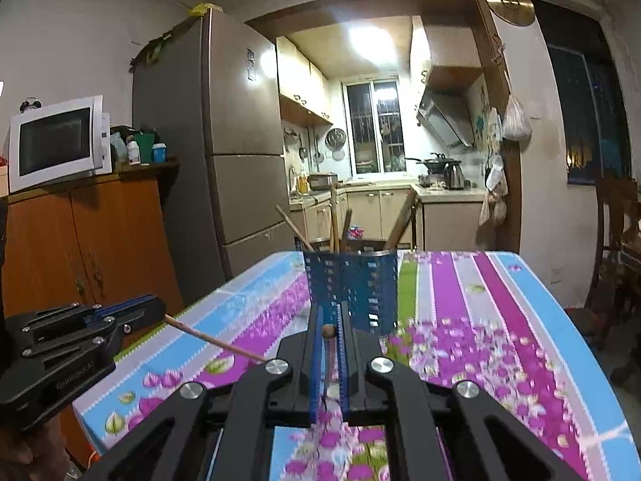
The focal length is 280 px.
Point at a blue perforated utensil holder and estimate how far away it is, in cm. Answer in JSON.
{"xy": [362, 276], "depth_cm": 38.6}
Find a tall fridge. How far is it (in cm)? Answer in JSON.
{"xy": [207, 94], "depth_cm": 87.0}
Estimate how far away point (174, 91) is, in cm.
92.2
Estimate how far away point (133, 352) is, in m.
0.390
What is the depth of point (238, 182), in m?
1.072
